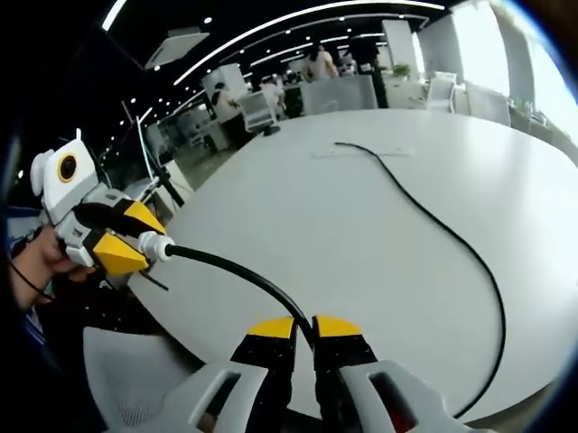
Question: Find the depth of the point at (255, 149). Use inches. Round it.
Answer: 32 in

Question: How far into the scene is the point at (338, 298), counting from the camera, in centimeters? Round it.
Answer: 24 cm

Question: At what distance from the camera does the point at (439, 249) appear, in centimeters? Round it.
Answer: 24 cm

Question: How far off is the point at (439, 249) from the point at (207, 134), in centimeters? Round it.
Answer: 443 cm

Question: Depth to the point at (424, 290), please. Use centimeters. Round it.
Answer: 21 cm

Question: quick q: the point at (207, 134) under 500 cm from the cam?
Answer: yep

